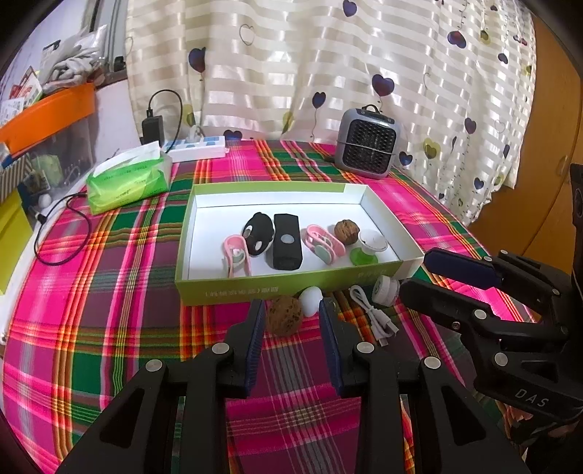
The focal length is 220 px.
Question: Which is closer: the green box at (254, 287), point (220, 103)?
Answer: It looks like the green box at (254, 287) is nearer.

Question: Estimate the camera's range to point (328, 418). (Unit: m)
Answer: Approximately 0.123 m.

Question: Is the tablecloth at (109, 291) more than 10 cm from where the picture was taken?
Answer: yes

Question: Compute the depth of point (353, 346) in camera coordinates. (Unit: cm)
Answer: The depth is 7.8 cm.

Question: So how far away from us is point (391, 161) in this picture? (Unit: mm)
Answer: Around 397 mm.

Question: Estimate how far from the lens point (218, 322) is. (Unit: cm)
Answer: Close to 16.9 cm.

